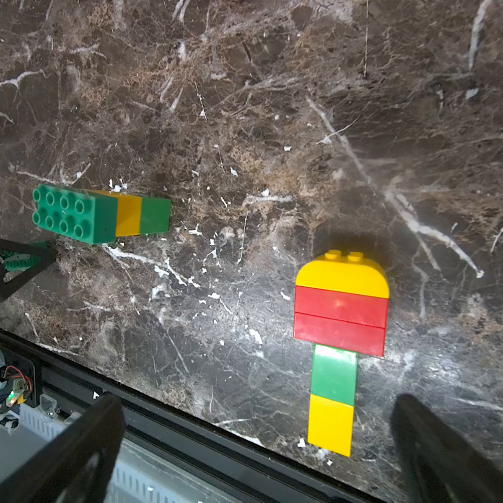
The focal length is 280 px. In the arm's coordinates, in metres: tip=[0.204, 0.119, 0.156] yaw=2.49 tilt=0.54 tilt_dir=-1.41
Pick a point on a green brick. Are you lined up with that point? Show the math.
Green brick: pixel (332, 362)
Where the gripper would land: (325, 309)
Gap right in the picture ≈ 0.006 m
Gap up in the picture ≈ -0.037 m
Picture right, in the arm's axes = (cos(yaw), sin(yaw)) = (cos(2.49), sin(2.49)) = (-0.795, 0.606)
Picture up, in the arm's axes = (-sin(yaw), cos(yaw)) = (-0.606, -0.795)
Move = gap right × picture right + gap up × picture up = 0.006 × (-0.795, 0.606) + (-0.037) × (-0.606, -0.795) = (0.018, 0.033) m
New position = tip + move = (0.204, 0.119) + (0.018, 0.033) = (0.222, 0.152) m
Length of the move = √(0.018² + 0.033²) = 0.038 m
Lined up (within 0.02 m)? 0.038 ≥ 0.02, so no
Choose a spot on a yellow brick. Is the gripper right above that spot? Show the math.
Yellow brick: pixel (330, 414)
Where the gripper would land: (325, 309)
Gap right in the picture ≈ 0.006 m
Gap up in the picture ≈ -0.075 m
Picture right, in the arm's axes = (cos(yaw), sin(yaw)) = (cos(2.49), sin(2.49)) = (-0.795, 0.606)
Picture up, in the arm's axes = (-sin(yaw), cos(yaw)) = (-0.606, -0.795)
Move = gap right × picture right + gap up × picture up = 0.006 × (-0.795, 0.606) + (-0.075) × (-0.606, -0.795) = (0.041, 0.063) m
New position = tip + move = (0.204, 0.119) + (0.041, 0.063) = (0.245, 0.182) m
Length of the move = √(0.041² + 0.063²) = 0.075 m
Lined up (within 0.02 m)? 0.075 ≥ 0.02, so no
